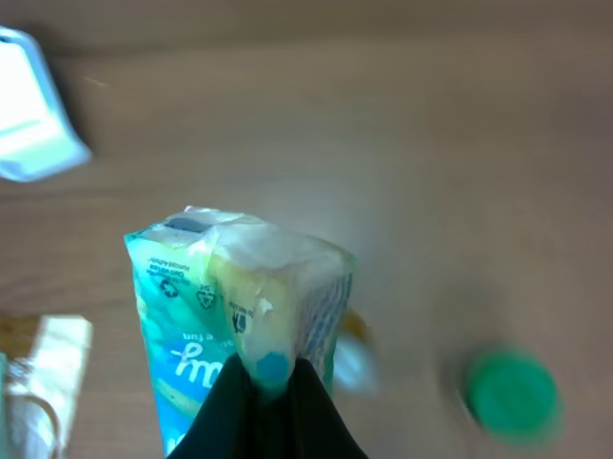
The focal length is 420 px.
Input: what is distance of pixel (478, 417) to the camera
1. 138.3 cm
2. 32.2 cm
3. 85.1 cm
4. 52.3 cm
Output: 2.
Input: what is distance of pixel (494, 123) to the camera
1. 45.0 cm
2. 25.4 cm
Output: 1.
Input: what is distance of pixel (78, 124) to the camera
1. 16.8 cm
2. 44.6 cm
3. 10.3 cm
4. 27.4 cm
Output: 2.
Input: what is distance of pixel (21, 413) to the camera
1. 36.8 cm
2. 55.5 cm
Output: 1.
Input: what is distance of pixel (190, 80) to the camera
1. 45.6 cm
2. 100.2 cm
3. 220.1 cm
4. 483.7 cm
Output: 1.
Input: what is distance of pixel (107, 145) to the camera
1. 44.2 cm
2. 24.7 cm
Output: 1.
